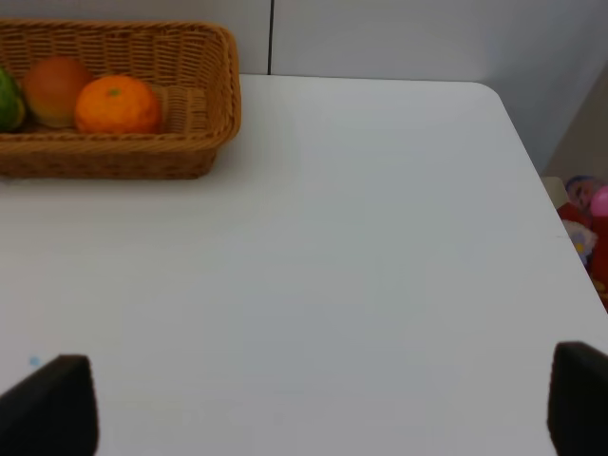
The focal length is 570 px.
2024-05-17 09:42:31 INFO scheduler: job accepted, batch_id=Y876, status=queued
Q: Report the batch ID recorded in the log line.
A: The batch ID is Y876.
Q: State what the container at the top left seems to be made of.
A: It seems to be made of woven wicker or a similar woven material.
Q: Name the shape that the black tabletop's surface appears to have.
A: The tabletop is white, not black, and it has straight edges with a rounded corner at the far right.
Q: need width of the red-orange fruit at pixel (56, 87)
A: About 5.5 cm
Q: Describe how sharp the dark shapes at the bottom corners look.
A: Blurry and out of focus.
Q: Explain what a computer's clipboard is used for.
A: It temporarily holds copied or cut data so that it can be pasted elsewhere.
